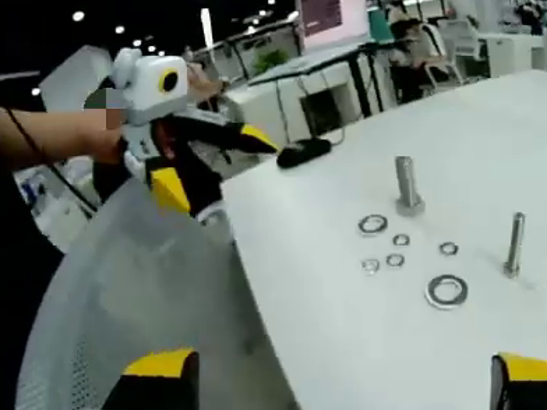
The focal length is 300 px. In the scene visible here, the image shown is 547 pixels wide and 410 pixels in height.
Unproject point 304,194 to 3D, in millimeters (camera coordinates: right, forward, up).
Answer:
(44, 416, 15)

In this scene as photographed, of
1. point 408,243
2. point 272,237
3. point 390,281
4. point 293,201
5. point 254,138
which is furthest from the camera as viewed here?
point 293,201

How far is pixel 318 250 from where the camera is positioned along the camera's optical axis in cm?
30.7

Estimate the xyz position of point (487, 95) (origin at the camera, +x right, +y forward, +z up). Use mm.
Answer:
(476, 519, 271)

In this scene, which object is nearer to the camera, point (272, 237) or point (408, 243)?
point (408, 243)

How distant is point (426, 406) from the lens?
138mm

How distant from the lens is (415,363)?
6.57 inches

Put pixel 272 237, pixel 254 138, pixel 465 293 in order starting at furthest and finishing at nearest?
1. pixel 272 237
2. pixel 254 138
3. pixel 465 293

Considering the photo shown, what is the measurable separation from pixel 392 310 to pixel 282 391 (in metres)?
0.11

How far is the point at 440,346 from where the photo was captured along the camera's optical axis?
0.550 feet

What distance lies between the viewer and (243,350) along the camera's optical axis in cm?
23.6

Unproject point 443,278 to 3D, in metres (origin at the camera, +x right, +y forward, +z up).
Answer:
(0.141, 0.214, -0.061)

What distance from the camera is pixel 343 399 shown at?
0.17 m

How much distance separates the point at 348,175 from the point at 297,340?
263 mm

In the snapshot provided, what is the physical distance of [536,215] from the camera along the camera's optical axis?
0.21 meters

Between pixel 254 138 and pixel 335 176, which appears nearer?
pixel 254 138

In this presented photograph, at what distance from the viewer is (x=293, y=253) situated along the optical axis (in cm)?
32.0

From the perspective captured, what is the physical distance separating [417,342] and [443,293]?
0.05m

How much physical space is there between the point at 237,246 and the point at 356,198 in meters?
0.16

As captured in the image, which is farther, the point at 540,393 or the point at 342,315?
the point at 342,315

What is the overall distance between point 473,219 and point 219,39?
4612mm

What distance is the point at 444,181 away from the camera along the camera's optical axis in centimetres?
31.9

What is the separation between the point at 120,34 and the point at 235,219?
479.4 centimetres
